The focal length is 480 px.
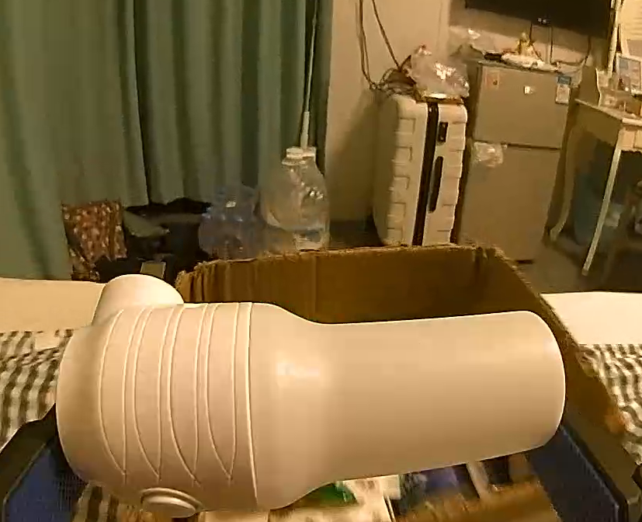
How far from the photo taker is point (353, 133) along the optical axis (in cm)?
205.4

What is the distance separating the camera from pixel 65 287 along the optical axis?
1.856 ft

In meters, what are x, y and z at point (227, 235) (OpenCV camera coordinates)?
(-0.336, -0.089, 1.694)

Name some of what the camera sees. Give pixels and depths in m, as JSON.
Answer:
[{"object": "white plastic bottle", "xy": [310, 404], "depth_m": 0.088}]

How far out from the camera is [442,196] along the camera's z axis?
5.742 ft

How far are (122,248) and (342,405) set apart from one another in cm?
178.3

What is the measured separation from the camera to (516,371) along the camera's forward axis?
9.3 centimetres

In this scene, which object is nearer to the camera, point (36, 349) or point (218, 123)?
point (36, 349)

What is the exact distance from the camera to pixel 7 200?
112.7cm

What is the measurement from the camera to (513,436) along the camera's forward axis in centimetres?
9.1

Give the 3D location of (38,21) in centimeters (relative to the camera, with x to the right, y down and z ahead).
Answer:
(-85.1, -70.8, 112.3)

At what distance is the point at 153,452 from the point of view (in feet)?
0.27

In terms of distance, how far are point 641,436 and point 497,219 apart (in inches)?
60.06

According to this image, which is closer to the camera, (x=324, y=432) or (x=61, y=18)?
(x=324, y=432)

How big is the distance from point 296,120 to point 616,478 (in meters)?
2.09

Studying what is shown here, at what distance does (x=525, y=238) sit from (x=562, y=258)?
0.893 ft

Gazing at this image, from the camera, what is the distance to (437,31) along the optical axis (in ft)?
5.97

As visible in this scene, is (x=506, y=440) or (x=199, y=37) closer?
(x=506, y=440)
